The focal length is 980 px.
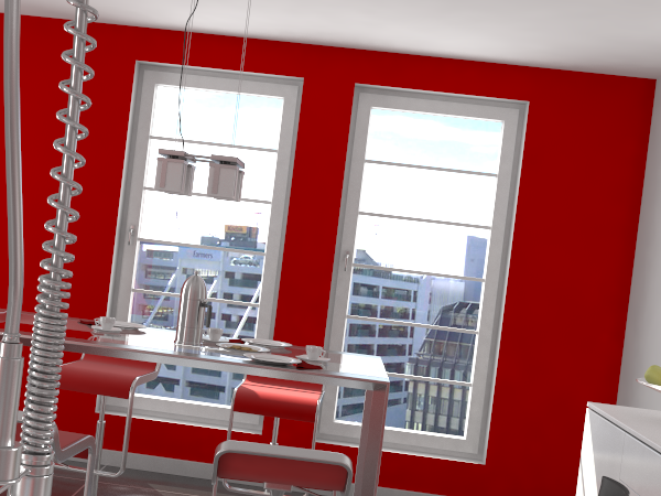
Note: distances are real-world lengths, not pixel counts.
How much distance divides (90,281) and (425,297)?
1.99 m

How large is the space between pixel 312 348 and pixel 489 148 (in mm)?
2555

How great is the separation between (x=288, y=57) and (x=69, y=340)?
2786 millimetres

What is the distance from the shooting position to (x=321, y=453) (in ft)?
9.12

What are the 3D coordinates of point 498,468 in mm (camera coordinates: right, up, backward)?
(963, -1271, -5695)

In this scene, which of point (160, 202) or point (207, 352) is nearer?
point (207, 352)

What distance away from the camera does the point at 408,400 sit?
582cm

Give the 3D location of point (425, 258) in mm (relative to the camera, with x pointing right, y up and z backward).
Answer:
(560, -62, -5825)

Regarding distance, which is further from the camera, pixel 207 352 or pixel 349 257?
pixel 349 257

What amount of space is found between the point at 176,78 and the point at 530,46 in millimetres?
2061

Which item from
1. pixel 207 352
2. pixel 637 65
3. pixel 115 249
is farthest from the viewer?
pixel 115 249

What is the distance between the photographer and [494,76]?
18.7 feet

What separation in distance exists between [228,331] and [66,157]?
4.91 metres

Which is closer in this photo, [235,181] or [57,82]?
[235,181]

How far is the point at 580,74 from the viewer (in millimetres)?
5692

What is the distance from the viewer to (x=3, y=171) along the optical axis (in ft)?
18.8

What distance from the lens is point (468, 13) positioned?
15.2ft

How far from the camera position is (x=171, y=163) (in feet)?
11.9

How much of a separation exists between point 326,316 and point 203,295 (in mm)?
2037

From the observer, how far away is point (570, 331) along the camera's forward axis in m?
5.69

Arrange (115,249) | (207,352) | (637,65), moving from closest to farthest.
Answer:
(207,352)
(637,65)
(115,249)

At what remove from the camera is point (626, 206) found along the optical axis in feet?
18.7

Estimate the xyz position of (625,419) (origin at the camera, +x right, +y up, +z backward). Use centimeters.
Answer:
(120, -70, -408)
